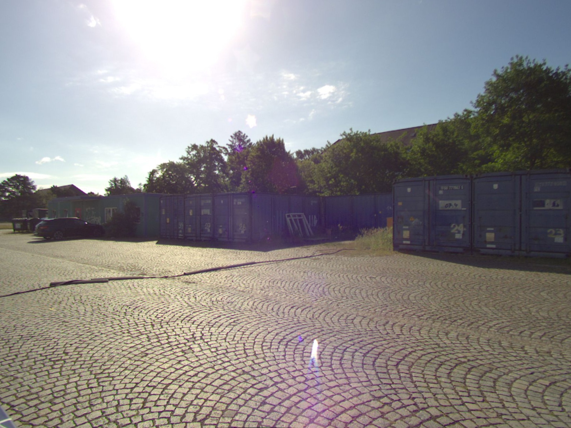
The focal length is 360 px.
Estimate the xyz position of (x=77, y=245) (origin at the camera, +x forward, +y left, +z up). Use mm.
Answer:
(18648, 11396, -1704)

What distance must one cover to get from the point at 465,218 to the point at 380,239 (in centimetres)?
383

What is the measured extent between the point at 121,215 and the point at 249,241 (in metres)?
11.3

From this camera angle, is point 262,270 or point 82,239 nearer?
point 262,270

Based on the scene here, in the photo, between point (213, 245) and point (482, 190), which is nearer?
point (482, 190)

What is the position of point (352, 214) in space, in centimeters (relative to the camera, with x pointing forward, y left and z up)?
(2205, -399, -5)

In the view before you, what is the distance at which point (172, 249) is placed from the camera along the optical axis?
52.9 feet

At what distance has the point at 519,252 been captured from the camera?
441 inches

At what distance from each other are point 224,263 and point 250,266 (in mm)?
1298

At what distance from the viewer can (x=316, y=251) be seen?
46.1 ft

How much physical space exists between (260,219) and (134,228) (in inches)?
435

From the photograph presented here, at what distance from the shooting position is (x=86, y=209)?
2797cm

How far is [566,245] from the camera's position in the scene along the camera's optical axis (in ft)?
34.8

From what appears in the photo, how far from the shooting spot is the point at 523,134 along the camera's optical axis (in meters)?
26.8

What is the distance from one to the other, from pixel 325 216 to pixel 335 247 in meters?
7.47

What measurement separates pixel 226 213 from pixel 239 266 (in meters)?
8.31

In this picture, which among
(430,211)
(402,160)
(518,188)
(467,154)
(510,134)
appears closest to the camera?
(518,188)

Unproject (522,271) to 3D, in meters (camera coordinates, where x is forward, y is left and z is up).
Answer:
(9.10, -5.70, -1.36)

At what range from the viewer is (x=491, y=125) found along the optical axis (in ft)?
97.5

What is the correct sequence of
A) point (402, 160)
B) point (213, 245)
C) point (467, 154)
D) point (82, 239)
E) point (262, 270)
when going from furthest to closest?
point (402, 160) > point (467, 154) > point (82, 239) > point (213, 245) > point (262, 270)

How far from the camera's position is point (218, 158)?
5437 cm

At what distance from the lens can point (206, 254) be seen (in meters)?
13.7

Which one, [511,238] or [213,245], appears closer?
[511,238]
